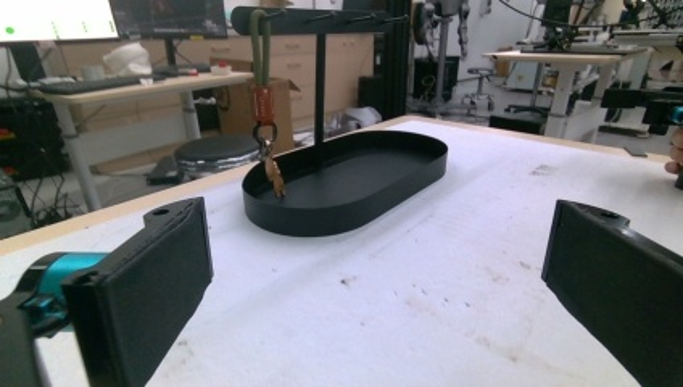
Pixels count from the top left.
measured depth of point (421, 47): 12.8 feet.
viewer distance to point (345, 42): 10.4 feet.
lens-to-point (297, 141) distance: 9.3 feet.
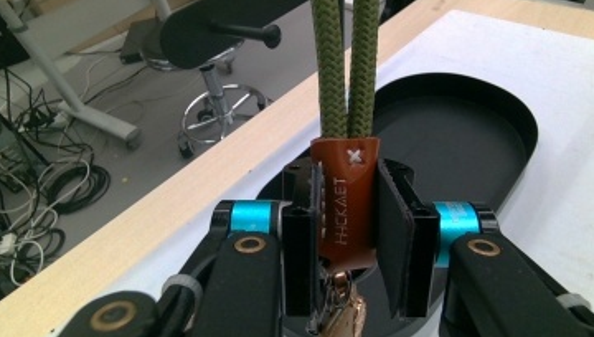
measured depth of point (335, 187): 0.3 feet.
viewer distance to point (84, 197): 4.4 feet.
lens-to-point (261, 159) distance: 1.2 feet.
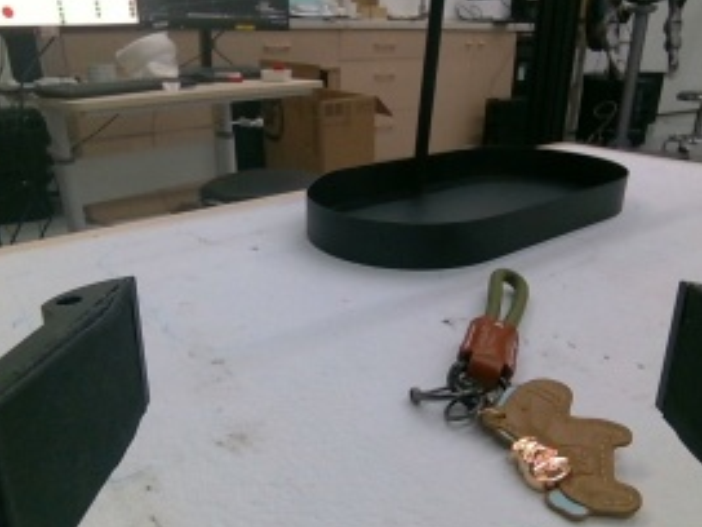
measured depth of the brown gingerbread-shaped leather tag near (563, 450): 0.6 feet.
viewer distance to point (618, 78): 12.3 feet.
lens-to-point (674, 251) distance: 1.2 feet.
